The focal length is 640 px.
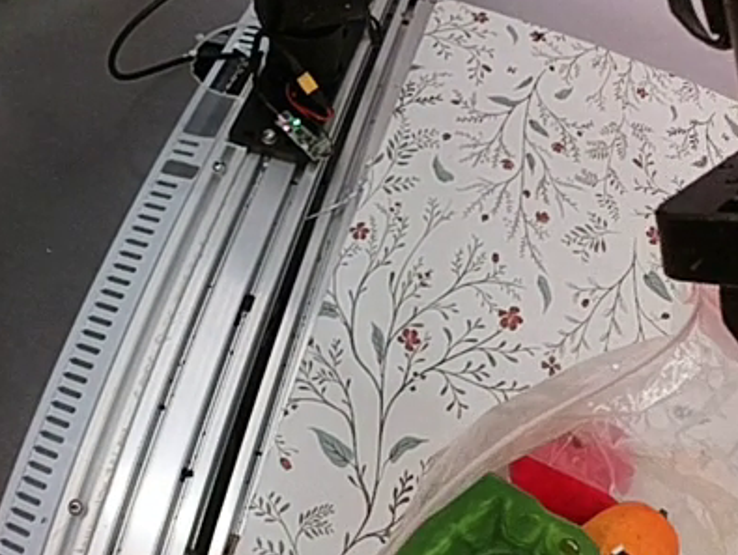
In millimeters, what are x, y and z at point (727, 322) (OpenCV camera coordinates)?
(81, 11, 128)

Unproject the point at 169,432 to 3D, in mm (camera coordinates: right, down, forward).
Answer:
(-129, 100, 390)

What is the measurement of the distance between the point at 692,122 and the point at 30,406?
0.644 m

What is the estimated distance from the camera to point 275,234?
46.9 centimetres

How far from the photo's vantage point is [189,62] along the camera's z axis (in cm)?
54.4

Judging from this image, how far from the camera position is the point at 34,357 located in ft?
1.316

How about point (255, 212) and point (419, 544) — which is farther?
point (255, 212)

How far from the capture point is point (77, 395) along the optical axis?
0.393 metres

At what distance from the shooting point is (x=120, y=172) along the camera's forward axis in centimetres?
48.0

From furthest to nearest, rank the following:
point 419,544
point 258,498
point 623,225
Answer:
point 623,225, point 258,498, point 419,544

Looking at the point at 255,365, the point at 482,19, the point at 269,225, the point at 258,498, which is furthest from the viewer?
the point at 482,19

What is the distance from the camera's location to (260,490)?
1.249 ft

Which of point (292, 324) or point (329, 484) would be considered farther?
point (292, 324)

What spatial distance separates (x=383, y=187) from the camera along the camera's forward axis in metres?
0.499

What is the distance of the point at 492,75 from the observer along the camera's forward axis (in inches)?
22.71

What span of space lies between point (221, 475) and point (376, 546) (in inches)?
4.19

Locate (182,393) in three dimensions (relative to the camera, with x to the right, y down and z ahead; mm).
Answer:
(-123, 76, 403)

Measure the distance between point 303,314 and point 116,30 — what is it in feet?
1.163

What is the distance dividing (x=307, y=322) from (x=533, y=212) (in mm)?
205

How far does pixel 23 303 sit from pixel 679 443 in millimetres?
490

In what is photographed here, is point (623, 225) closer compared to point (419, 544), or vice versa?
point (419, 544)

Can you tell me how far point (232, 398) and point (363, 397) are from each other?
0.283 feet

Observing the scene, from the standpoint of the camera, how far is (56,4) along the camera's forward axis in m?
0.573
